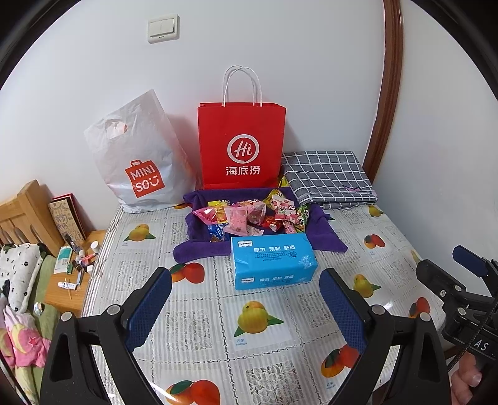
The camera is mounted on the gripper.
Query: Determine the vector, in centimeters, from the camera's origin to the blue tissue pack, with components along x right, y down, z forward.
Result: [4.5, 7.7, 32.3]
